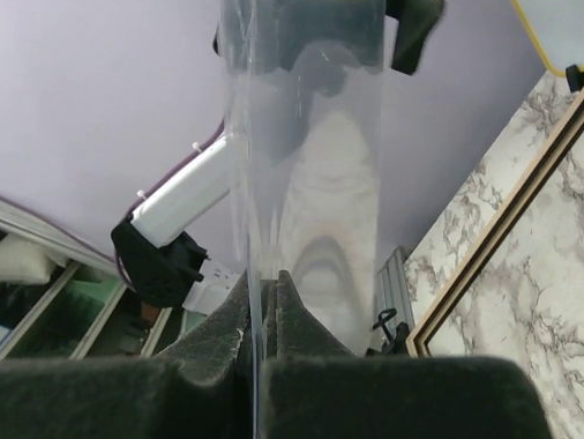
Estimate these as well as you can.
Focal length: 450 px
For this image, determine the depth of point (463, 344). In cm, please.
Around 56.8 centimetres.
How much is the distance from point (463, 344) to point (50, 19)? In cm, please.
Approximately 81.0 centimetres.
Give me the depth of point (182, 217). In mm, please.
544 millimetres from the camera.
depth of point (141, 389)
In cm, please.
It's about 3.4 centimetres away.
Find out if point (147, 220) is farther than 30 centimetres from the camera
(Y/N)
Y
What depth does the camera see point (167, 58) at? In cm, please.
Estimated at 75.3 centimetres.
